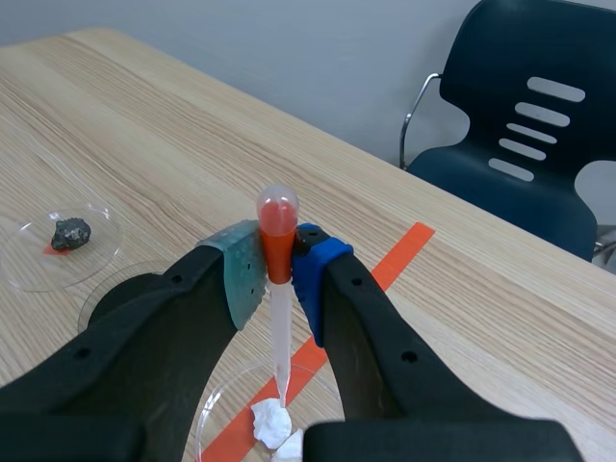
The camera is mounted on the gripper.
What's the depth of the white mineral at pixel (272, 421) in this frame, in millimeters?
219
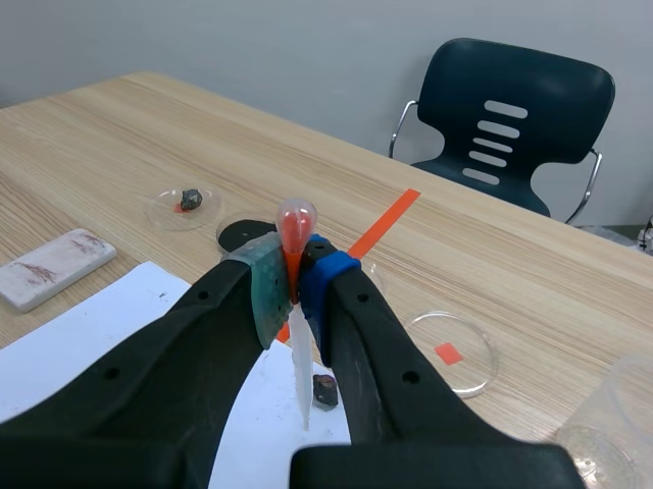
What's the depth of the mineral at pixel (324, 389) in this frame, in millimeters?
320
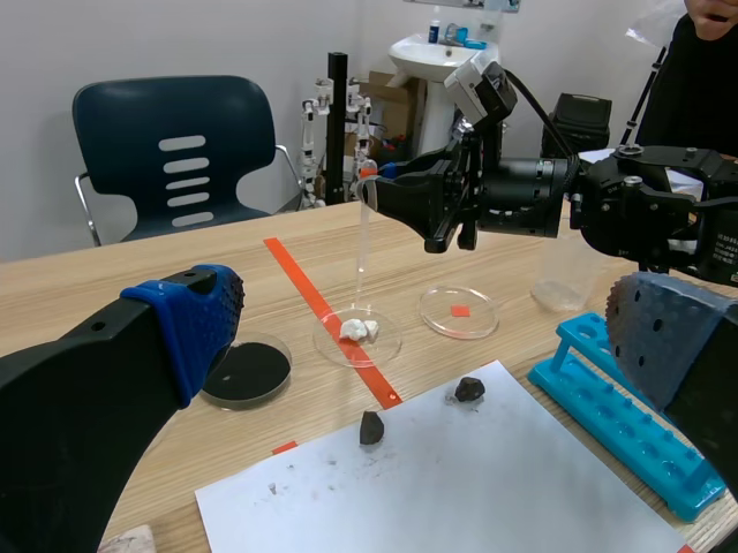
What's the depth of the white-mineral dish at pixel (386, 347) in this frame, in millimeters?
470
